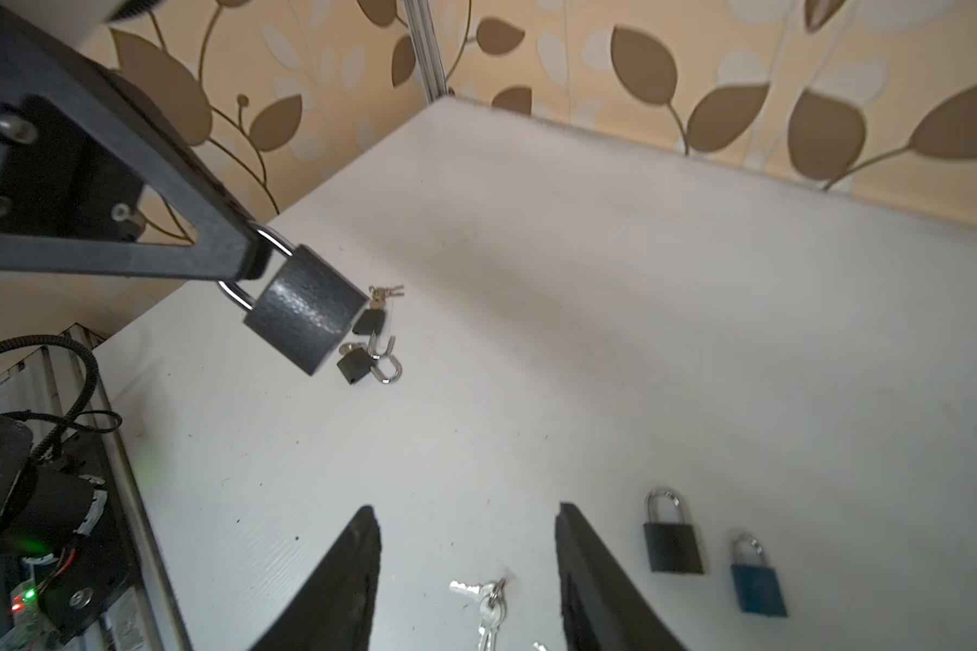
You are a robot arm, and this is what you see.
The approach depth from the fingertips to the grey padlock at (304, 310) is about 5 centimeters.
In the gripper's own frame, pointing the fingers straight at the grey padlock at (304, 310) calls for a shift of 5 centimeters to the left and 4 centimeters up.
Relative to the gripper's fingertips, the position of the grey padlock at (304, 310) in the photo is higher.
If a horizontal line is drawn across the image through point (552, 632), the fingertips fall above it.
